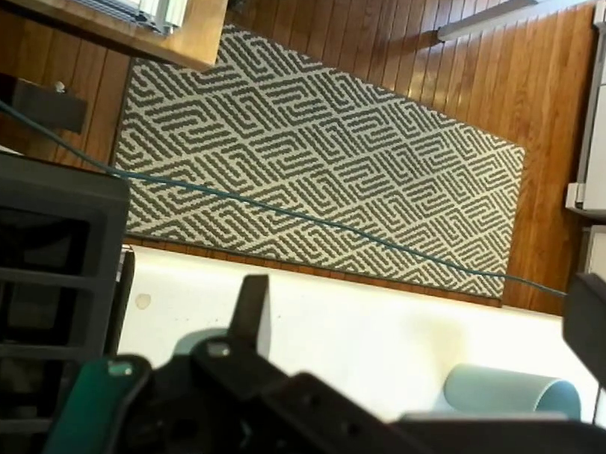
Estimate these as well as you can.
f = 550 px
Judge whether the pale teal cup at x=498, y=390 lies more than 0.4 m away from the camera. Yes or no?

Yes.

The counter at x=357, y=346 and point x=174, y=246: distance? Measure in meters. A rough figure will do.

About 1.0 m, straight-line.

Distance from camera to the counter at x=357, y=346: does it exceed 1 m? Yes or no?

No.

I'd like to know the distance between point x=184, y=5 and the pale teal cup at x=498, y=390. Measure in meters. A rough figure will do.

approx 0.5 m

Which is more close to camera, point x=184, y=5 or point x=397, y=244?

Point x=184, y=5, it seems.

Seen from the camera, which is farther off, point x=354, y=262 or point x=466, y=101?

It's point x=466, y=101.

What's the z-distance of point x=174, y=246 from the camera? Measure in meters. A rough figure will do.

1.5 m from the camera.

